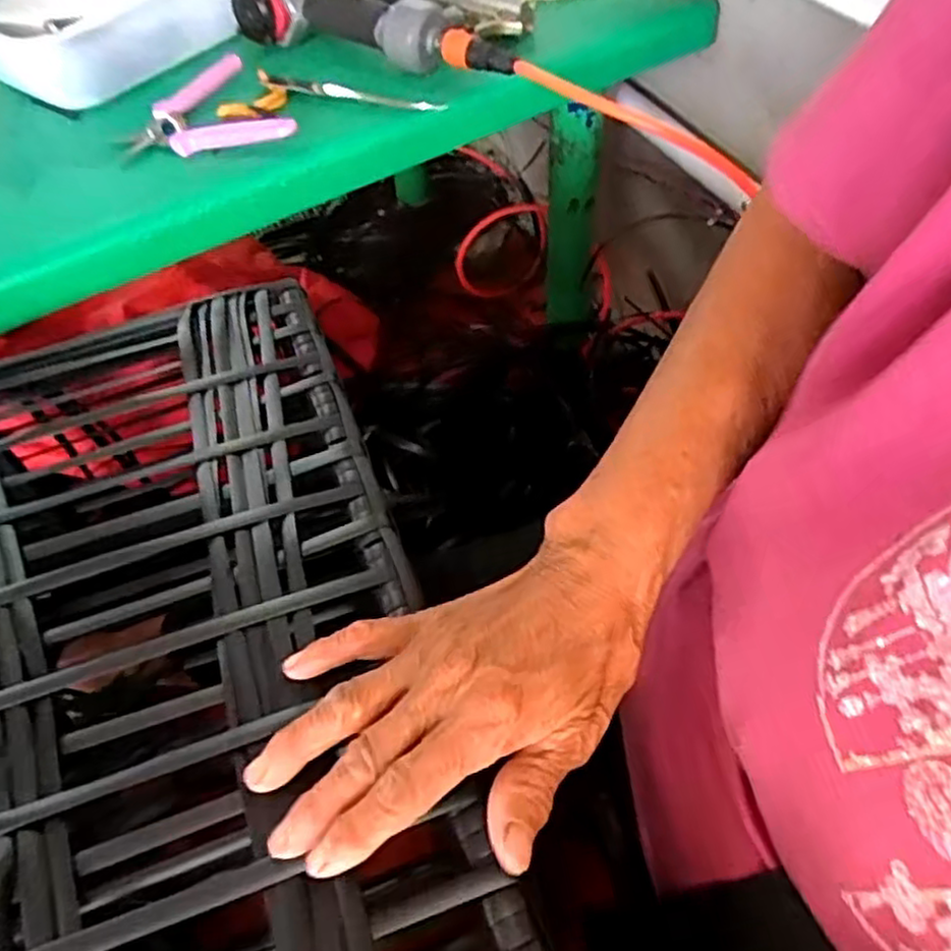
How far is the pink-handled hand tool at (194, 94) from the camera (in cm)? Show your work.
Edges: (125, 150), (294, 119)
Real span across the view ≈ 13.4 cm
Span in the image = √((294 - 125)² + (150 - 119)²) = 172 px
Focal length ≈ 730 px
Depth = focal length × real span / span in the image = 730 × 13.4 / 172 = 56.9 cm
